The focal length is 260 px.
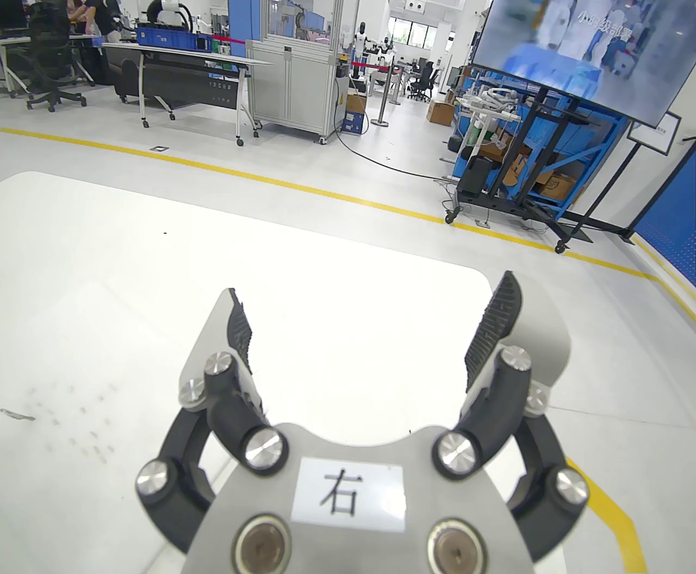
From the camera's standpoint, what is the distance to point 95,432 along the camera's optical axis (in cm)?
21.8

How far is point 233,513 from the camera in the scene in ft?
0.15

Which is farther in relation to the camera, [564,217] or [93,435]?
[564,217]

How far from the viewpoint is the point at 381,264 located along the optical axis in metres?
0.46

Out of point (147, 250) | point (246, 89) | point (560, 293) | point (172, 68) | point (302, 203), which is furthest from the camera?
point (246, 89)

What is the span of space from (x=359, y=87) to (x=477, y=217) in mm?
2799

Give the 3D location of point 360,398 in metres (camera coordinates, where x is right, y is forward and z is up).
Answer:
(0.008, 0.289, -0.135)

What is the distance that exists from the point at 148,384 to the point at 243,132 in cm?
350.1

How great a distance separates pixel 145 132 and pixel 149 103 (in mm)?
1064

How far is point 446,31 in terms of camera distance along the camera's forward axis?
5.54 meters

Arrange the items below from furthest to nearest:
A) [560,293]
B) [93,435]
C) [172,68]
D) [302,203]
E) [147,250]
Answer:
[172,68]
[302,203]
[560,293]
[147,250]
[93,435]

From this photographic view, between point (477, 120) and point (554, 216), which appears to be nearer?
point (554, 216)

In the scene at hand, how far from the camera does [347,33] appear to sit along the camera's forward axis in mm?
2862

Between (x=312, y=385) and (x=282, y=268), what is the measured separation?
19.2 centimetres

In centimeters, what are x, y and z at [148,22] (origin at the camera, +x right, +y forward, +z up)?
(-235.6, 260.0, 293.2)

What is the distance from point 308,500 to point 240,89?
3.29 metres

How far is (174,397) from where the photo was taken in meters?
0.25

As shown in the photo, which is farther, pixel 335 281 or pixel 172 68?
pixel 172 68

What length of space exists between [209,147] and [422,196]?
7.260 ft

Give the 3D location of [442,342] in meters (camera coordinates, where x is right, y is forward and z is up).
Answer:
(0.125, 0.362, -0.090)

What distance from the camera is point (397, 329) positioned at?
0.37 metres

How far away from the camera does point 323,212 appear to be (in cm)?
202.6

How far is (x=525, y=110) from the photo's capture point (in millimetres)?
2324
